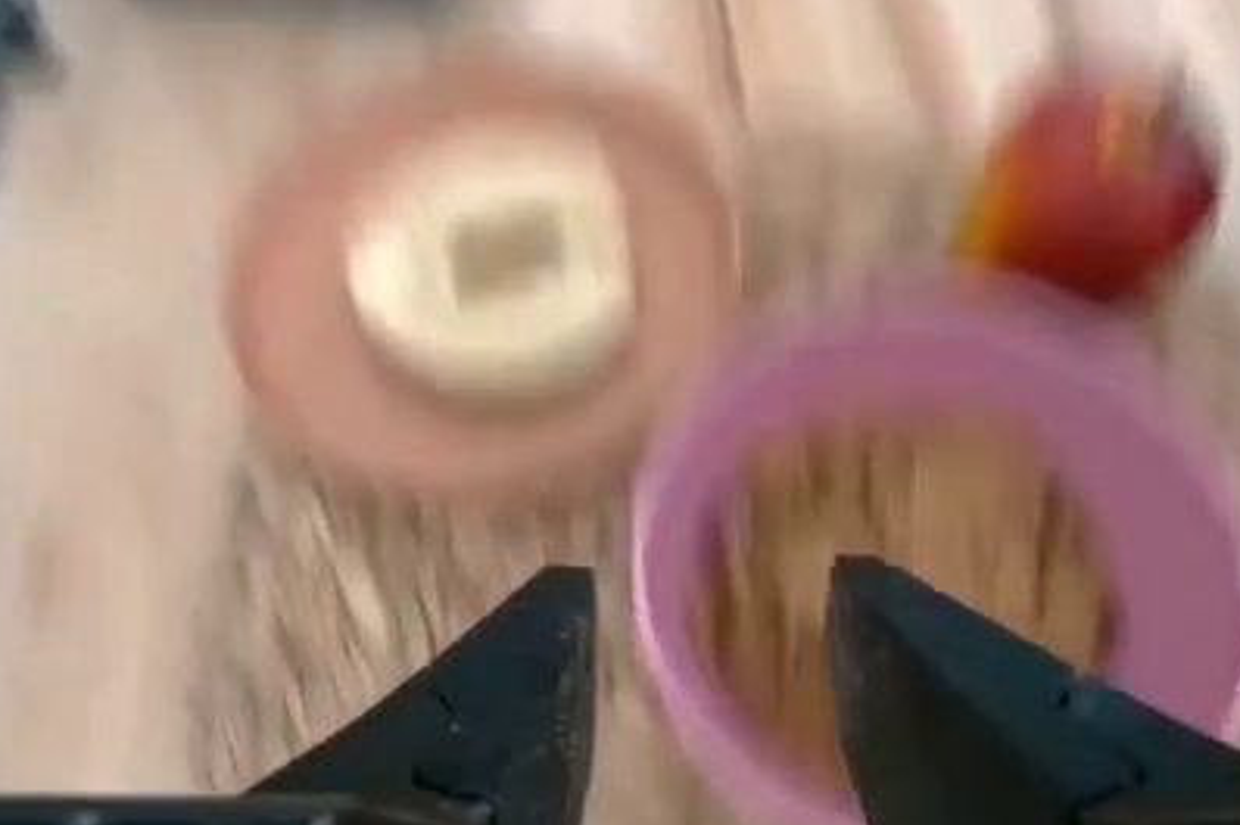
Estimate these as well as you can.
| width of the round red apple (cm) | 6.5 |
